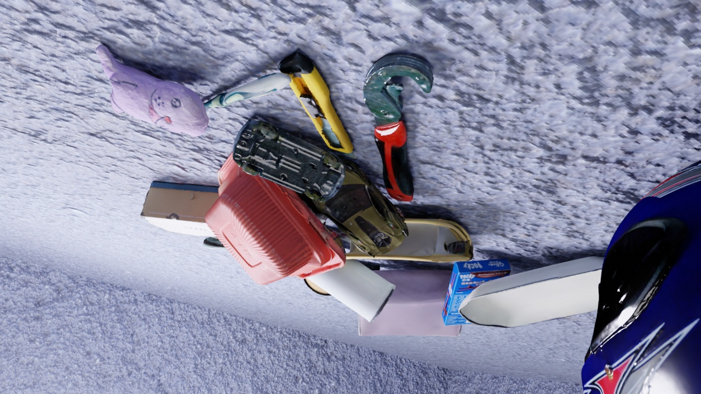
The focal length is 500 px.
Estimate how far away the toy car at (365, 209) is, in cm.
59.6
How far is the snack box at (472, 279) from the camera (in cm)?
83.5
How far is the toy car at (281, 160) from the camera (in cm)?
52.9
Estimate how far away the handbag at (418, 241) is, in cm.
73.2
